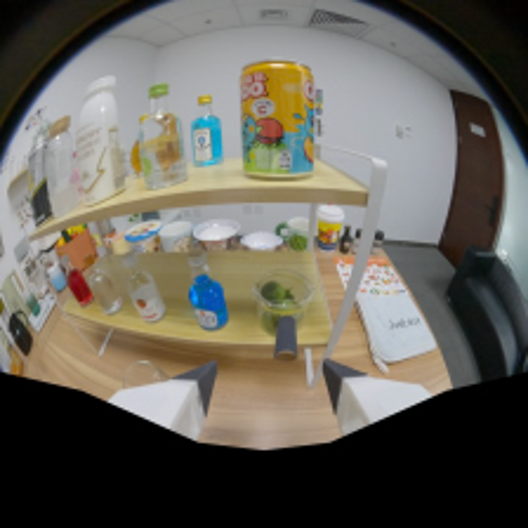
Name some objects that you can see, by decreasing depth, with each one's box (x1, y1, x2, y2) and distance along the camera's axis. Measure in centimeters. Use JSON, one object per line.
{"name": "white bowl", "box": [240, 231, 283, 250], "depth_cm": 66.5}
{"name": "white bowl", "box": [193, 219, 240, 250], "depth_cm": 61.0}
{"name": "clear glass bottle", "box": [123, 252, 165, 323], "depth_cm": 21.9}
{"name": "clear glass bottle", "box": [87, 264, 123, 316], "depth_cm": 21.8}
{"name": "blue glass bottle", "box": [189, 248, 229, 330], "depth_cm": 20.9}
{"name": "clear glass bottle", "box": [191, 94, 224, 167], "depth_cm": 19.5}
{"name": "two-tier wooden shelf", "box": [31, 158, 370, 346], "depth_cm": 13.7}
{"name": "clear glass bottle", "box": [108, 127, 125, 189], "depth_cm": 12.8}
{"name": "clear glass bottle", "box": [139, 85, 186, 189], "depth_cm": 12.1}
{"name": "yellow beverage can", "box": [240, 59, 316, 179], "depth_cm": 9.6}

